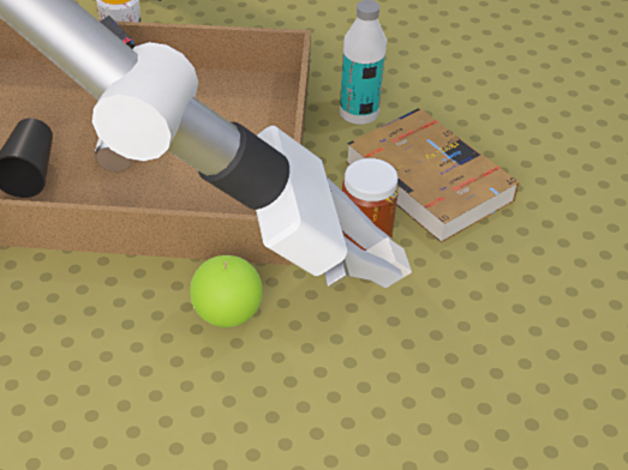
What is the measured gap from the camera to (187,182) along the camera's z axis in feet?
4.427

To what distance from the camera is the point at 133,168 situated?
1.366 m

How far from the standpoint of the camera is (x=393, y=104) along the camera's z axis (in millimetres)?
1485

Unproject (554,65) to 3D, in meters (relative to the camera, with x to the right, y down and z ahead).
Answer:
(0.362, -0.257, 1.564)

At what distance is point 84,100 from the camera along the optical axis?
1467 mm

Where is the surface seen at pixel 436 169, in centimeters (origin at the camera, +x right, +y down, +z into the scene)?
(15.9, -8.5, 133.7)

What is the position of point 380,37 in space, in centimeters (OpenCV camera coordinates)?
(8.8, -26.4, 136.6)

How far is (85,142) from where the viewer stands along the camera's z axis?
1401 millimetres

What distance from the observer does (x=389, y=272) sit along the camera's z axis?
819 mm

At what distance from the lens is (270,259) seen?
4.099ft

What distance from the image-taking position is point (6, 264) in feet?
4.060

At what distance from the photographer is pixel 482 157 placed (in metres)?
1.357
